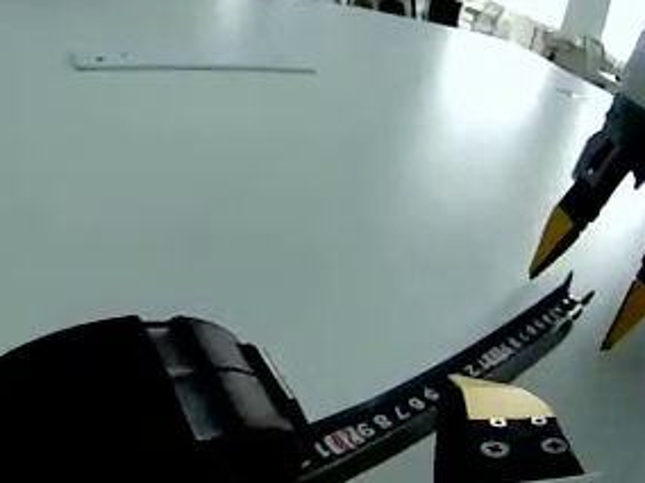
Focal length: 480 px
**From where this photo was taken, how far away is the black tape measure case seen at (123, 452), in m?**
0.073

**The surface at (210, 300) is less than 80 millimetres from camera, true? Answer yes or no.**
No.

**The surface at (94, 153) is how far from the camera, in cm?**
27.1

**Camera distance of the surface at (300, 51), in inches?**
22.4

